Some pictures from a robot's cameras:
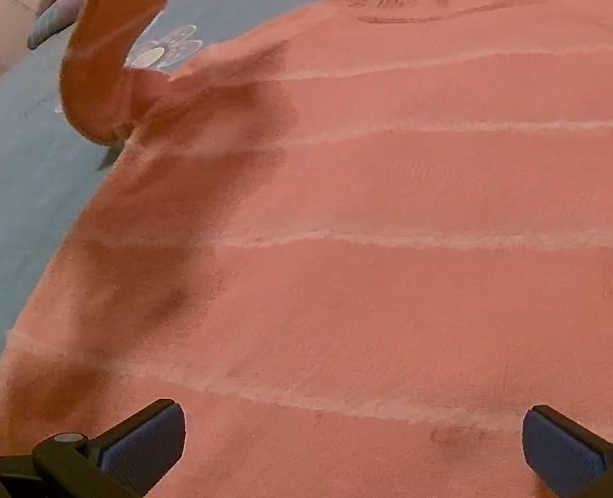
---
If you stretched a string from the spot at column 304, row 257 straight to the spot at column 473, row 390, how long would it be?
11.2 cm.
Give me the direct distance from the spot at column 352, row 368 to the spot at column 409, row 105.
18.5 cm.
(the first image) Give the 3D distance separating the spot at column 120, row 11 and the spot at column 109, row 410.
28.9 cm.
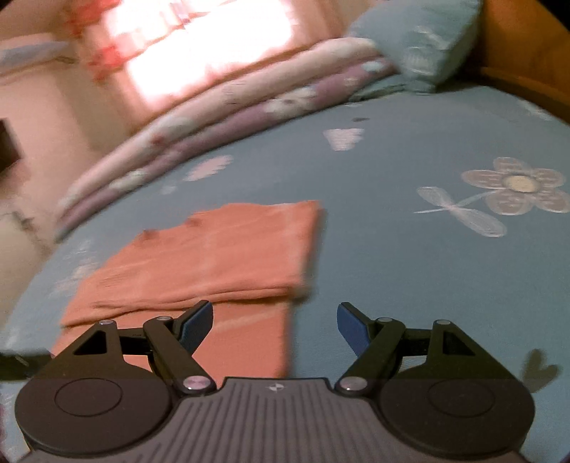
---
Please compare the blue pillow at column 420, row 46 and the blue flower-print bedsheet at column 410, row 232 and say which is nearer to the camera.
The blue flower-print bedsheet.
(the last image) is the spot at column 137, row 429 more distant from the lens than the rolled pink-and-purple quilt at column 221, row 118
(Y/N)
N.
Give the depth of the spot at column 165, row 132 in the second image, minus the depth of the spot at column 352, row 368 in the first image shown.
63.0 cm.
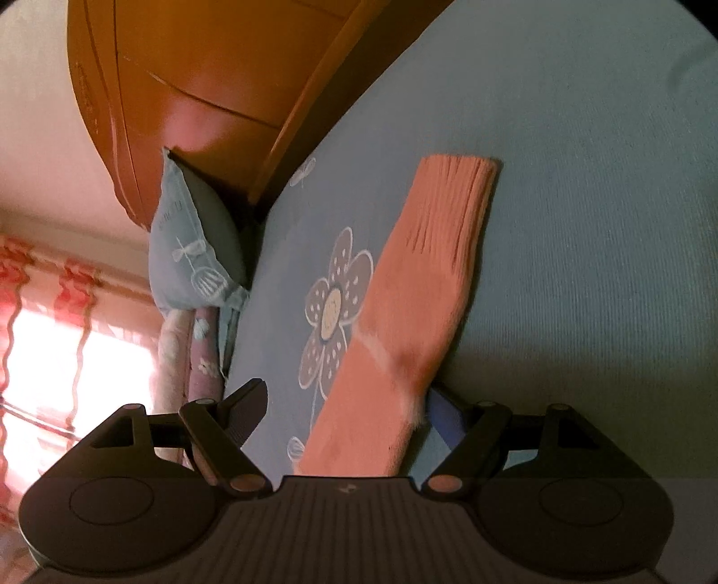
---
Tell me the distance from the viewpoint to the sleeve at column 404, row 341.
17.8 cm.
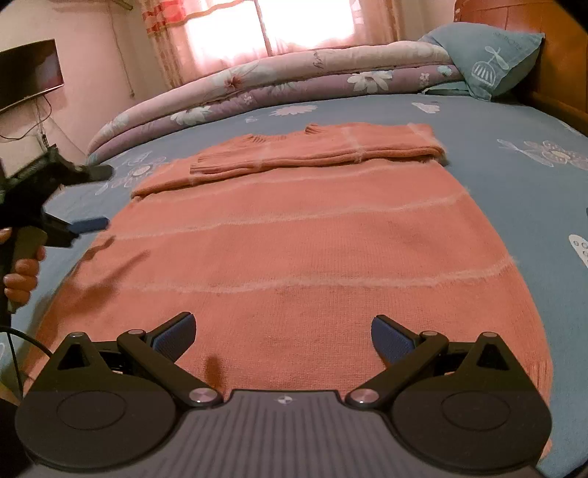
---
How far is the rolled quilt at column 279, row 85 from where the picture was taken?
87.2 cm.
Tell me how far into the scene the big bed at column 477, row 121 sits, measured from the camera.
44.1 cm.
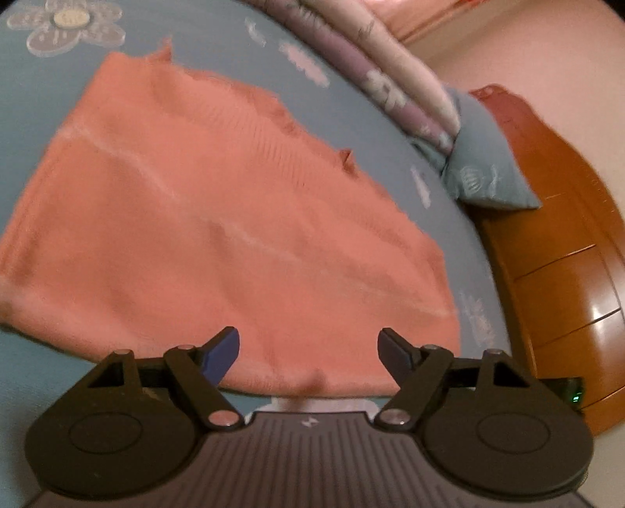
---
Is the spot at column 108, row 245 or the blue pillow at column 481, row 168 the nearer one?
The spot at column 108, row 245.
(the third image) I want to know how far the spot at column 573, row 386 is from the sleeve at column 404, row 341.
9.8 cm.
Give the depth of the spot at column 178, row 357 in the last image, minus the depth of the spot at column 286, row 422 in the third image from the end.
-25.0 cm.
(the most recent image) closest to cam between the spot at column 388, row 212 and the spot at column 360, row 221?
The spot at column 360, row 221.
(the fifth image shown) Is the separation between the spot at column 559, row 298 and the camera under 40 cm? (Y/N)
N.
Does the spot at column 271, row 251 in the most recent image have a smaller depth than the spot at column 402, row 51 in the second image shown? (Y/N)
Y.
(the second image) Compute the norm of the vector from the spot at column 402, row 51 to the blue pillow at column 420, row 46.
6.7 cm.
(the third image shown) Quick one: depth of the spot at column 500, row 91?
15.0 cm.
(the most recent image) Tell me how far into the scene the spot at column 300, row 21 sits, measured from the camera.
55.4 cm.
